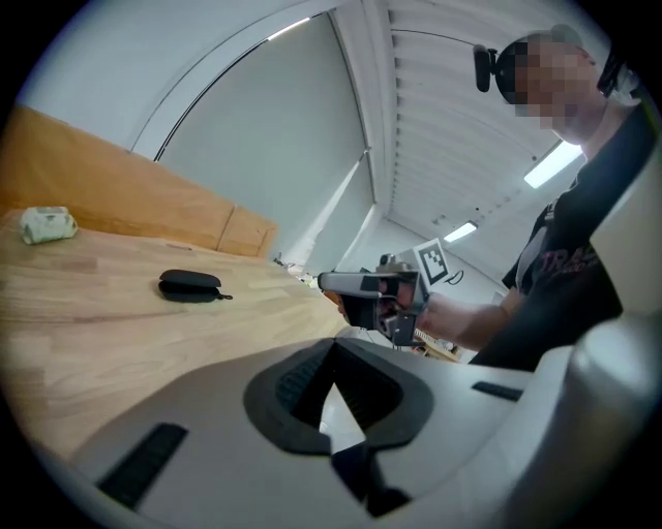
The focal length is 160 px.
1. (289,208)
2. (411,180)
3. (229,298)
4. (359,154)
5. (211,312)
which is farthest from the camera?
(411,180)

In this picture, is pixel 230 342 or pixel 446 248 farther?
pixel 446 248

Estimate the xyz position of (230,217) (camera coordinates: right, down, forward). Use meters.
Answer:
(-0.519, -0.237, 0.710)

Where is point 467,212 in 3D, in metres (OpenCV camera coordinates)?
(2.499, -0.938, 2.258)

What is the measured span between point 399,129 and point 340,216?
1527 mm

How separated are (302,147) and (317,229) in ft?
3.433

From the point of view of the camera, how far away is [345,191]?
2.095m

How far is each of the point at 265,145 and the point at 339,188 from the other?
1.245 metres

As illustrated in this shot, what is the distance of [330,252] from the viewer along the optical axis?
2.799 metres

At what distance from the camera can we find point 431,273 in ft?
0.624

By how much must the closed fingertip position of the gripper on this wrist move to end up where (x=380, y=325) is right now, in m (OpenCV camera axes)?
(0.064, 0.038, 0.103)

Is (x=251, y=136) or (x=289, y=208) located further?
(x=289, y=208)

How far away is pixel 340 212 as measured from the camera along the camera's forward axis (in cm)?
230.1

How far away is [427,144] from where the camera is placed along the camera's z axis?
5.225 ft

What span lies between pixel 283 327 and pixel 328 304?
1.513 feet

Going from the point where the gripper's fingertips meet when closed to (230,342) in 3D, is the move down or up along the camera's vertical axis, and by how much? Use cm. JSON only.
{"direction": "down", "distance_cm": 12.3}

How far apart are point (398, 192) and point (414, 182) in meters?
0.633

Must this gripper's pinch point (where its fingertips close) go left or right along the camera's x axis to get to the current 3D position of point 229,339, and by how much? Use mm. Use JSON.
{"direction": "left", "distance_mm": 237}

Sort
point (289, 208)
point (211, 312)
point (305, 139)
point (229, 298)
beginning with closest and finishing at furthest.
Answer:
point (211, 312), point (229, 298), point (305, 139), point (289, 208)

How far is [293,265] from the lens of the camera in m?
1.648

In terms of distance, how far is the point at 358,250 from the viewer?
4.134 meters

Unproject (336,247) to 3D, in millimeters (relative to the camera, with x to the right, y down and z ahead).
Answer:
(113, -302, 2952)

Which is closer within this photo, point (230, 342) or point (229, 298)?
point (230, 342)

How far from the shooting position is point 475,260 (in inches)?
132.34

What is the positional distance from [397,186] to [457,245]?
87.59 inches

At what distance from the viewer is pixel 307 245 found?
78.18 inches

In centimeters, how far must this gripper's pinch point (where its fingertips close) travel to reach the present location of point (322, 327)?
53.1
